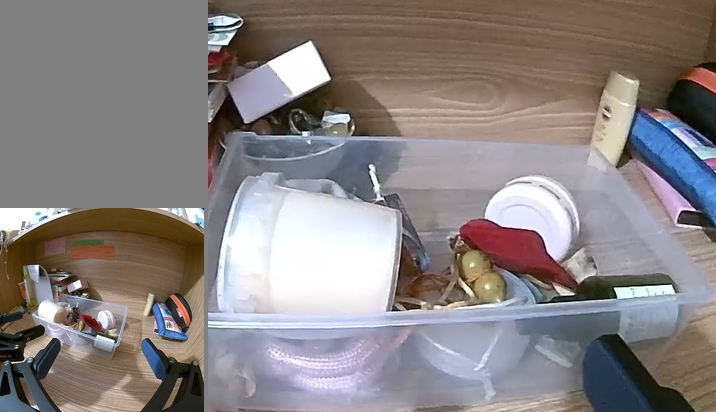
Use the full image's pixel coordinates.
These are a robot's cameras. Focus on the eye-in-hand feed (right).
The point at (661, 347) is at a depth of 24 cm.
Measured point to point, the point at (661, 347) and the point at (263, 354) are 20 cm apart.
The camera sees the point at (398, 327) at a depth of 17 cm.
